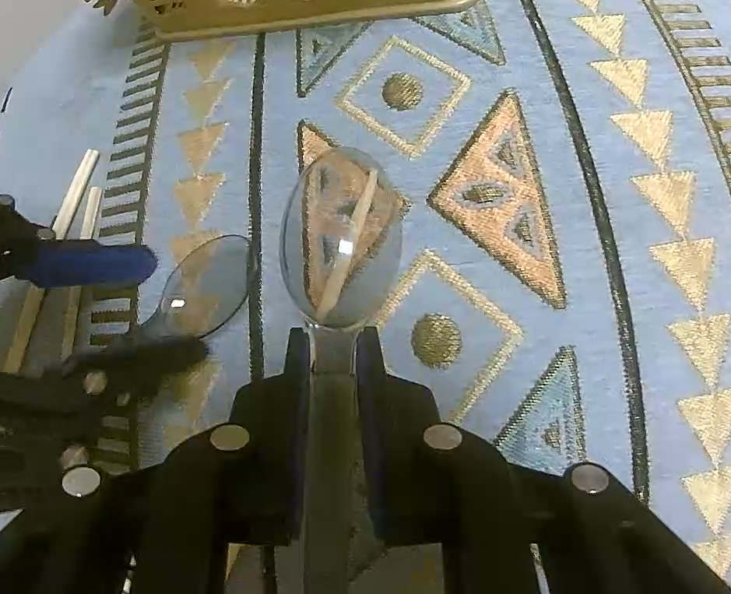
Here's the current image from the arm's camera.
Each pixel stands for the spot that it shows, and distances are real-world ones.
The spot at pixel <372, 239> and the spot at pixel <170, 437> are 11.3 cm apart.
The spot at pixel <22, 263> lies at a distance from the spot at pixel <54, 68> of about 21.3 cm.
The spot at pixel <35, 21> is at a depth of 47.1 cm.
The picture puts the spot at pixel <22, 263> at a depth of 14.6 cm.
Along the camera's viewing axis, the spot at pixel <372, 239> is 16.8 cm out.
